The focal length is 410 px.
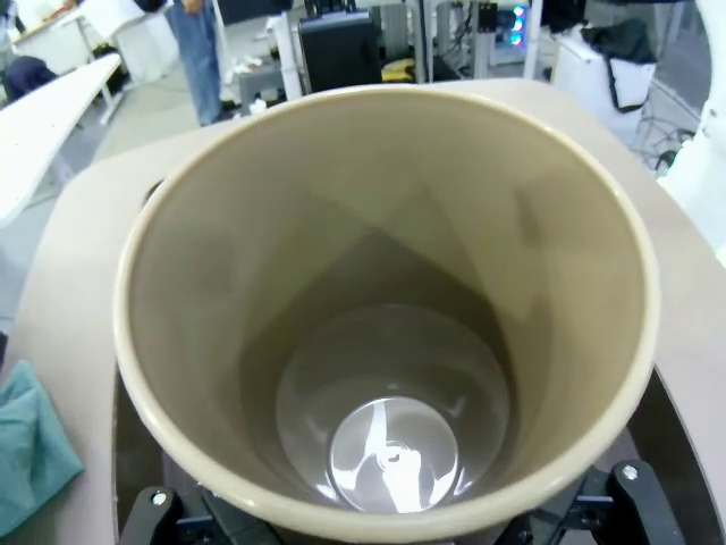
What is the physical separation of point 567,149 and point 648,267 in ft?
0.128

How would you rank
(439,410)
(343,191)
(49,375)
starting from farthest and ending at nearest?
1. (49,375)
2. (439,410)
3. (343,191)

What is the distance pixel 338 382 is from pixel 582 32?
6.897ft

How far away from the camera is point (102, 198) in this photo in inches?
13.74

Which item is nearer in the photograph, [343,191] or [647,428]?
[343,191]

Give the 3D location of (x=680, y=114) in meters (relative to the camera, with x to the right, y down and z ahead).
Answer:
(2.163, -1.124, 2.054)

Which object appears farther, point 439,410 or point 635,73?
point 635,73

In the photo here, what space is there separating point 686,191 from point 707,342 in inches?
12.56

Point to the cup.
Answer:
[386, 318]

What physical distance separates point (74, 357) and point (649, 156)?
93.50 inches

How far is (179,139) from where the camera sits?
0.400m

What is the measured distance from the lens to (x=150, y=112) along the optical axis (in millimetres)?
2544

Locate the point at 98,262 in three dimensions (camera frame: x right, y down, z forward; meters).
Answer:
(-0.218, -0.013, 0.291)

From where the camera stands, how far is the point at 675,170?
0.438 meters

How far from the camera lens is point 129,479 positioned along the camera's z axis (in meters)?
0.164

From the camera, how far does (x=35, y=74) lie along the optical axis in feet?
7.139

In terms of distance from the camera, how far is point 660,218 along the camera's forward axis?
0.920 feet

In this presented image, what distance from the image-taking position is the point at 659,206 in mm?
290
